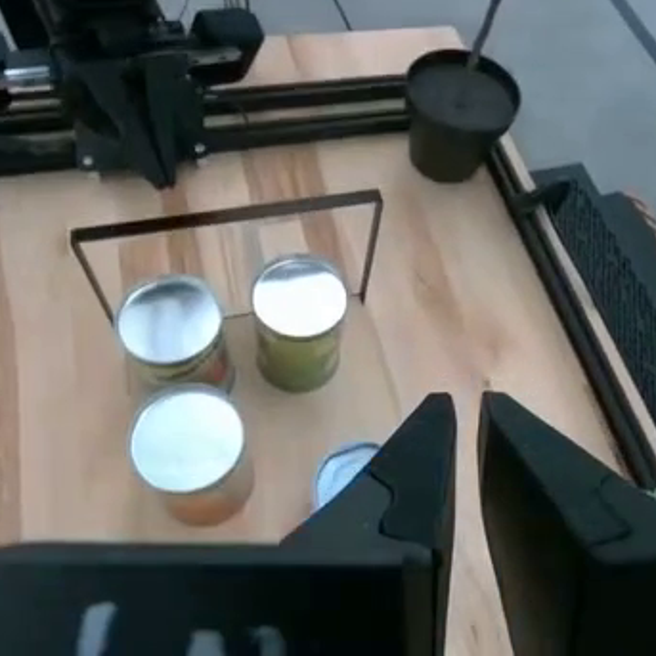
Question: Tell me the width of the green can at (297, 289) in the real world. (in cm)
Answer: roughly 5.8 cm

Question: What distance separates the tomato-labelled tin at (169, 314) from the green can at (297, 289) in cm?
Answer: roughly 8.7 cm

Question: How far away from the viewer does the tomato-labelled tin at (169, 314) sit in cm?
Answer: roughly 40.6 cm

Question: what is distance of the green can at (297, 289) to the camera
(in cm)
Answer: roughly 43.1 cm

